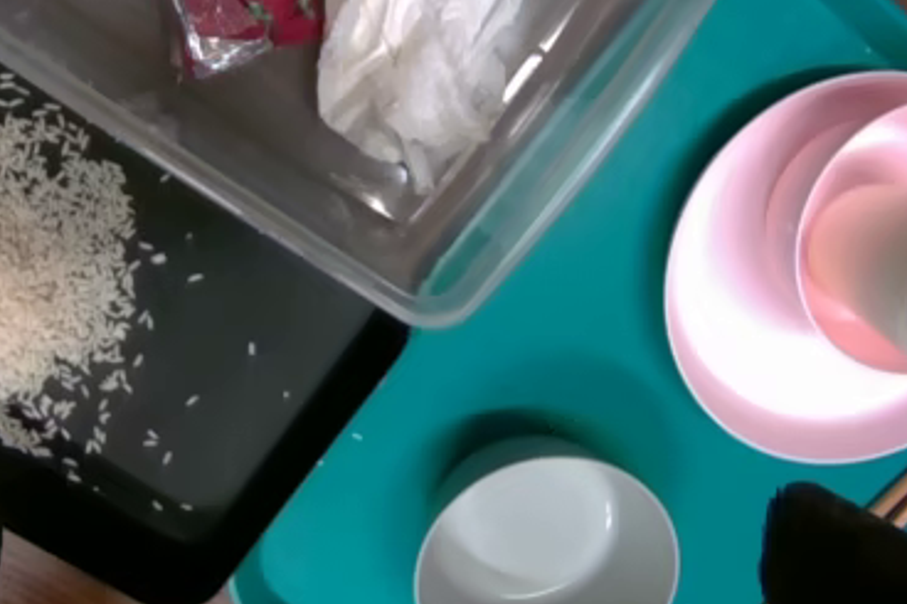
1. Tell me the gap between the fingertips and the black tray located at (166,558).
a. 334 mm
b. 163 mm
a
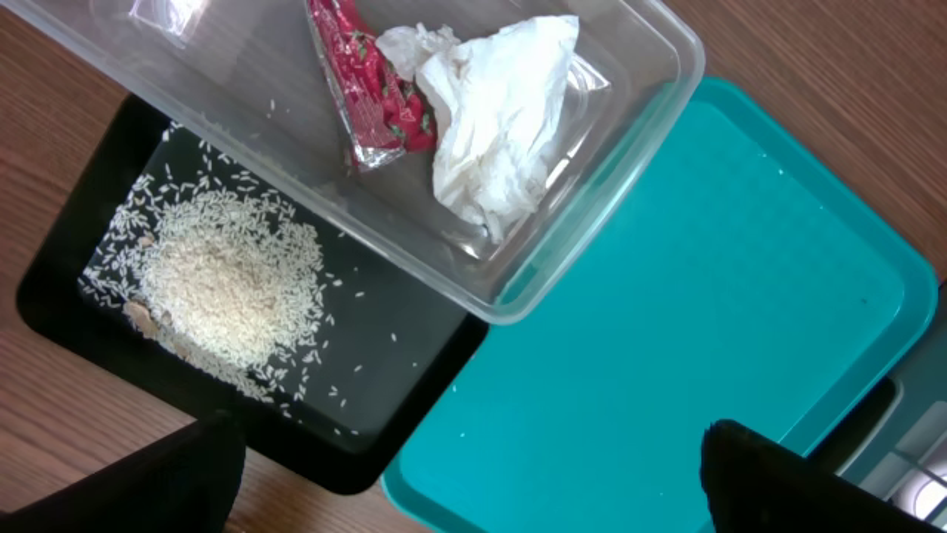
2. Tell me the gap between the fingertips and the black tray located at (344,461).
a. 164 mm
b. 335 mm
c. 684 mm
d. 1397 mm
b
